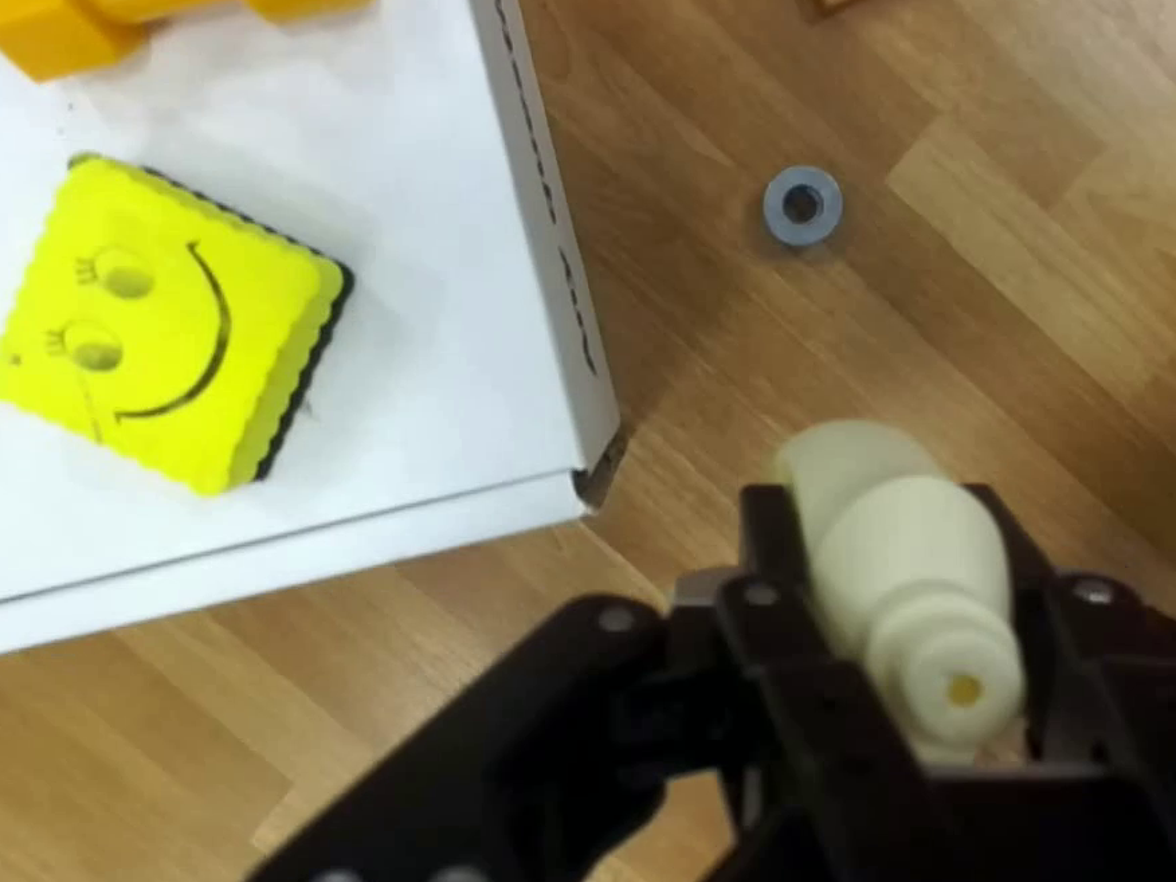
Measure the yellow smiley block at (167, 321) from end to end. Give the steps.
Physical size ≈ 5.0 cm
Edges: (107, 447), (221, 208)
Apparent size = √((221 - 107)² + (447 - 208)²) = 265 px
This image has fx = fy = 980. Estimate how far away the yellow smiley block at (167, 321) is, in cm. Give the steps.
Depth = focal length × physical size / apparent size = 980 × 5.0 / 265 = 18.5 cm
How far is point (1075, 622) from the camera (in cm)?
12.1
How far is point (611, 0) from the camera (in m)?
0.302
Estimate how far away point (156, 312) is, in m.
0.183
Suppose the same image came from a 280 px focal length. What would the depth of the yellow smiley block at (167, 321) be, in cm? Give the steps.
Depth = focal length × physical size / apparent size = 280 × 5.0 / 265 = 5.3 cm
